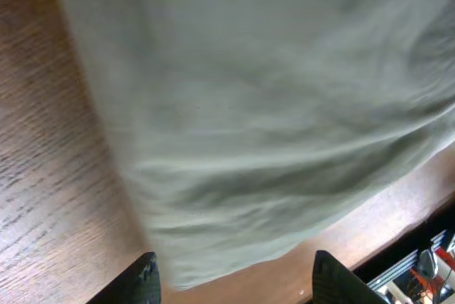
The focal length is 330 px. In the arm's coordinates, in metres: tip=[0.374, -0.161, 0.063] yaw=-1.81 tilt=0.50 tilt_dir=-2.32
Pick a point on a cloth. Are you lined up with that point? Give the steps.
Cloth: pixel (278, 102)
Going straight down, the gripper lands at: (168, 136)
Error right in the picture ≈ 0.056 m
Error up in the picture ≈ 0.003 m
Picture right, in the arm's axes = (cos(yaw), sin(yaw)) = (cos(-1.81), sin(-1.81)) = (-0.237, -0.972)
Picture up, in the arm's axes = (-sin(yaw), cos(yaw)) = (0.972, -0.237)
Move = error right * picture right + error up * picture up = 0.056 * (-0.237, -0.972) + 0.003 * (0.972, -0.237) = (-0.010, -0.055) m
Goal = tip + move = (0.374, -0.161) + (-0.010, -0.055) = (0.364, -0.216) m
Length of the move = sqrt((-0.010)^2 + (-0.055)^2) = 0.056 m
Lined up (within 0.02 m)? 0.056 >= 0.02, so no
